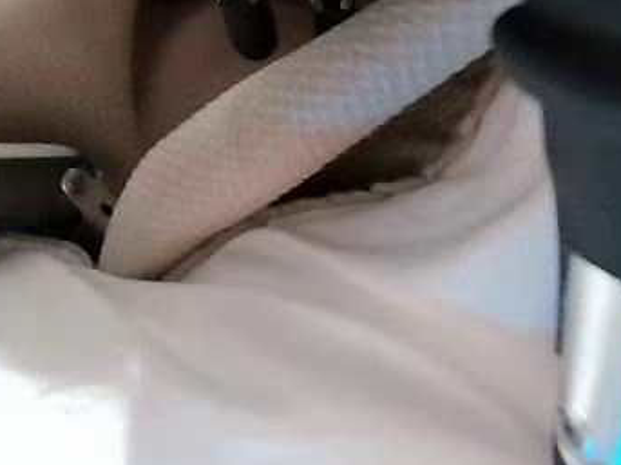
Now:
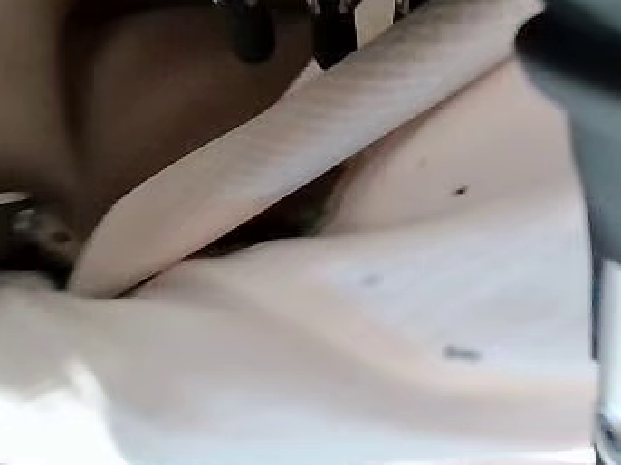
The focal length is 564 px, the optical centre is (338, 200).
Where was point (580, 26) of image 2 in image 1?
on the gripper
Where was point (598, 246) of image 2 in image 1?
on the gripper
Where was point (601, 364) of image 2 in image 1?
on the gripper
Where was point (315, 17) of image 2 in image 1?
on the gripper
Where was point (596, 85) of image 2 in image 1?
on the gripper
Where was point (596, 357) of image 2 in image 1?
on the gripper
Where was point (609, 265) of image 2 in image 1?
on the gripper
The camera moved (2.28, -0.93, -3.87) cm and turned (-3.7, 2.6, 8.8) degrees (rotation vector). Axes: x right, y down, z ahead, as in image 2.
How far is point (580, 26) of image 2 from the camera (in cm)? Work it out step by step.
In image 1: it moves with the camera, so can't triangulate
Depth by eye ≈ 6.8 cm
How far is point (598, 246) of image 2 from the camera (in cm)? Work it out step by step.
In image 1: it moves with the camera, so can't triangulate
Depth by eye ≈ 8.6 cm
